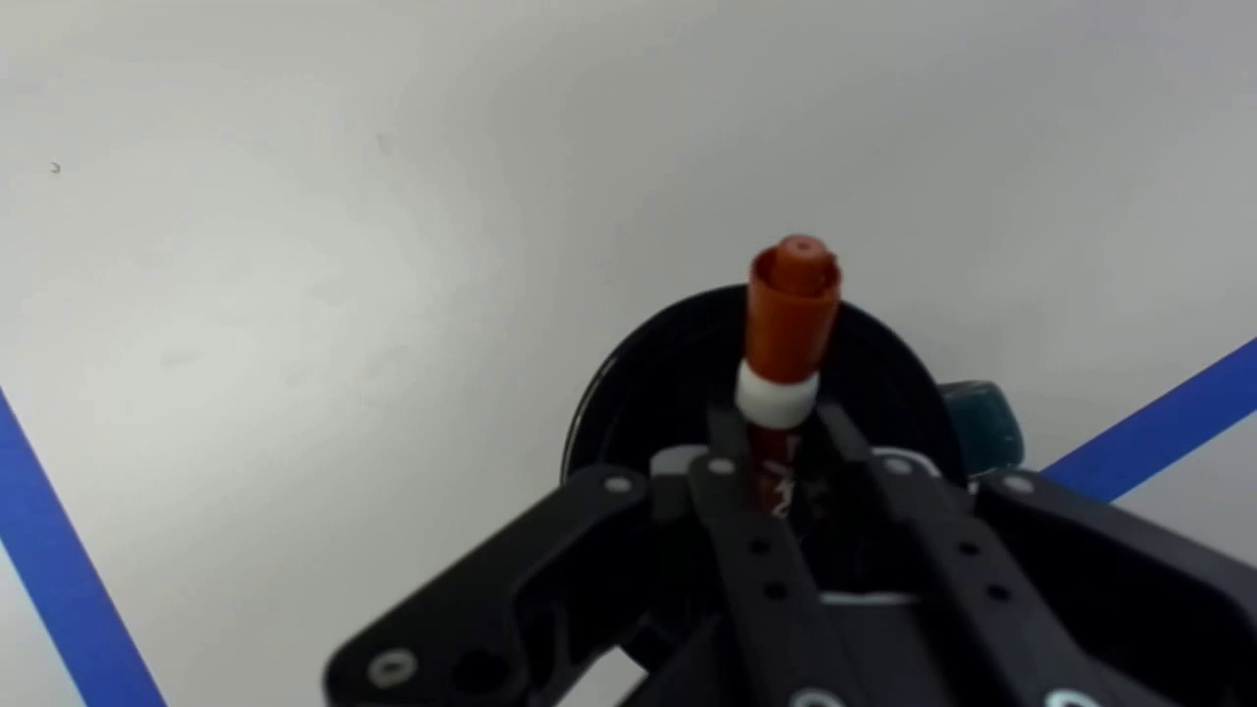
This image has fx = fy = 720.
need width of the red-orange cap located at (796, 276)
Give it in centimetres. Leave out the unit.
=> 1.7
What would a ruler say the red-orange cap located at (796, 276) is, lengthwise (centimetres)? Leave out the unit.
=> 3.0
